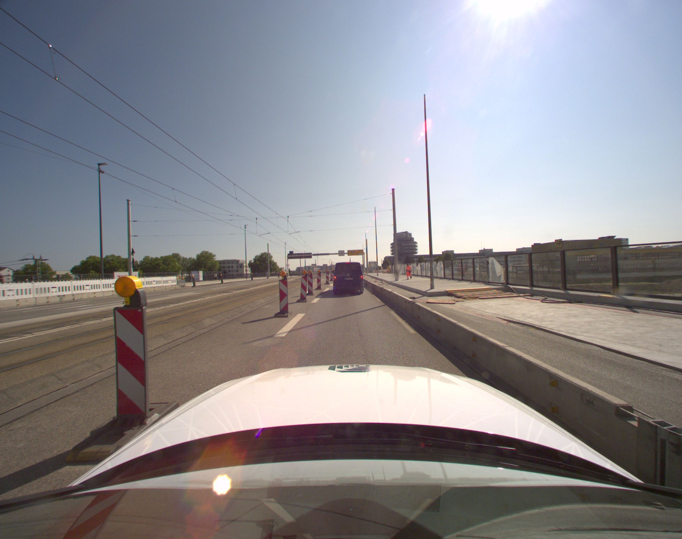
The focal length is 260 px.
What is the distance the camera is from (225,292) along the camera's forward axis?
57.5 feet

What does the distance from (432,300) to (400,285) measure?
8.96 meters

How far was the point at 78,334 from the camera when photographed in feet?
19.5

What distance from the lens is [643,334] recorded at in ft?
18.8

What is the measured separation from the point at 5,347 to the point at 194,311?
4.27m

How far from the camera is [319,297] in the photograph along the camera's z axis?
1437cm

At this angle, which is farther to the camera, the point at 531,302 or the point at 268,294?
the point at 268,294

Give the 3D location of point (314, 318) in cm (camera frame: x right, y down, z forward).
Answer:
(-96, 154, 795)

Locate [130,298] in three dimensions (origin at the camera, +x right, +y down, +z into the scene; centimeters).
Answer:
(-1652, 226, 1954)

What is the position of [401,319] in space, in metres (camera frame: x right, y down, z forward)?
(1.67, 1.51, 7.62)

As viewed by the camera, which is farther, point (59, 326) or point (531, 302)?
point (531, 302)

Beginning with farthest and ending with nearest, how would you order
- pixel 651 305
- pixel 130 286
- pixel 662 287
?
pixel 662 287
pixel 130 286
pixel 651 305

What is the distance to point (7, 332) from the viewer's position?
21.7ft

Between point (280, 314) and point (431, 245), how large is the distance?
11039 millimetres

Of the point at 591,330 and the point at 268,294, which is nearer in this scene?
the point at 591,330

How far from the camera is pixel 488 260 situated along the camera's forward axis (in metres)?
17.6

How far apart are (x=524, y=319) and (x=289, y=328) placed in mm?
6885

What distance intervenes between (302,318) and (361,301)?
13.3 feet

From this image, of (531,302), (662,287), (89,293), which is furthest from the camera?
(662,287)

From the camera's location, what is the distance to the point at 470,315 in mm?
8019

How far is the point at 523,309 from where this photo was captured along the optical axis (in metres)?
8.99

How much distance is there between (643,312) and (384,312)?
772 cm

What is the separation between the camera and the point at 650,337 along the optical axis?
5500mm
